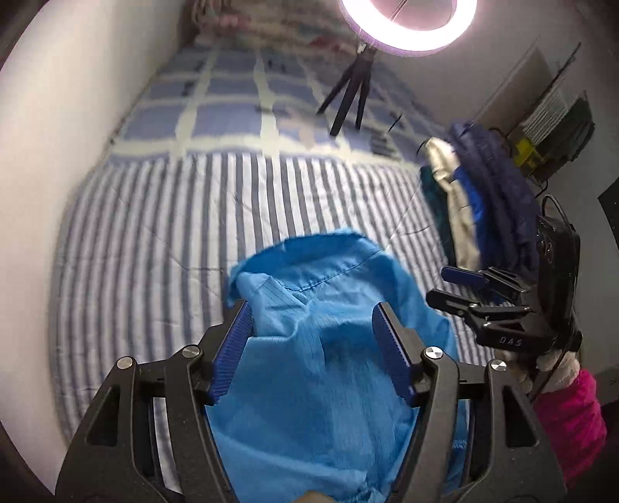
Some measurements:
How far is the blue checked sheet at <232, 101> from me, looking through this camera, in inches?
Looks like 16.2 in.
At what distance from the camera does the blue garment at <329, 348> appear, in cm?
It's about 21.8 cm away.
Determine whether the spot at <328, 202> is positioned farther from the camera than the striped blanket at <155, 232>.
yes
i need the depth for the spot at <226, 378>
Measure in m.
I'd say 0.076 m.
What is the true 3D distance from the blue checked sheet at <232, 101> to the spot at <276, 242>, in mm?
Straight line: 346 mm.
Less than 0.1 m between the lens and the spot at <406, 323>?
no
